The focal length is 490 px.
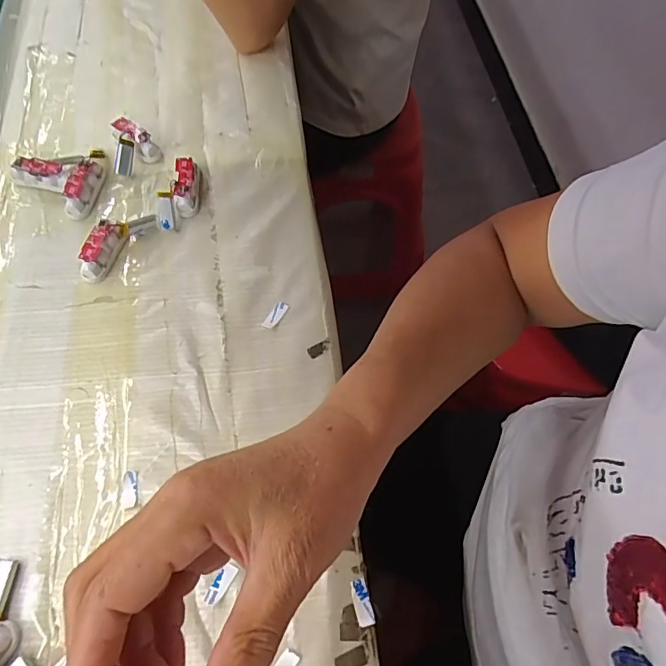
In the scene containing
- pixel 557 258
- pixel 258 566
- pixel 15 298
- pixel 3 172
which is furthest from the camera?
pixel 3 172

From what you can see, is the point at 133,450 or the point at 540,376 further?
the point at 540,376

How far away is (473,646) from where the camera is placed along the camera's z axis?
0.394 meters

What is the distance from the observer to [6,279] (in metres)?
0.416

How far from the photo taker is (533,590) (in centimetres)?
34.7

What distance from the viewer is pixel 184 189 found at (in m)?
0.445

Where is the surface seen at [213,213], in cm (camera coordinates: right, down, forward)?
(-11.1, -10.9, 45.3)

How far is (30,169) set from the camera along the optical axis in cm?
45.4

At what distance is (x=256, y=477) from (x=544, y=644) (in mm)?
274

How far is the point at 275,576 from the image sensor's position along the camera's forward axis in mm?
175

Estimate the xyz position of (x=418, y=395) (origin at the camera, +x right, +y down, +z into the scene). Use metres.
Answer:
(0.047, 0.035, 0.275)

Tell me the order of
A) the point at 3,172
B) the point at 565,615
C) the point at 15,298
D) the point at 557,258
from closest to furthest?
the point at 557,258 < the point at 565,615 < the point at 15,298 < the point at 3,172

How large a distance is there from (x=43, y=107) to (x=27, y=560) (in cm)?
44.9

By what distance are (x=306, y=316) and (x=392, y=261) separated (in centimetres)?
105.8

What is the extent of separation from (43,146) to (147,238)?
165 mm

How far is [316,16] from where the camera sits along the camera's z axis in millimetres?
702

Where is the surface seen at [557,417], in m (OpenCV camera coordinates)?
(0.194, 0.074, 0.430)

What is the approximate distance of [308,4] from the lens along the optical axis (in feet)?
2.247

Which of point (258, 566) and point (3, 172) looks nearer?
point (258, 566)

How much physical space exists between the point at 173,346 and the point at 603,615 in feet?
1.099

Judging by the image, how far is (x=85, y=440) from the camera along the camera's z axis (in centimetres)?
35.3

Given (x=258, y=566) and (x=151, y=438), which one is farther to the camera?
(x=151, y=438)

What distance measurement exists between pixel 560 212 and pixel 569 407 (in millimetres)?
213
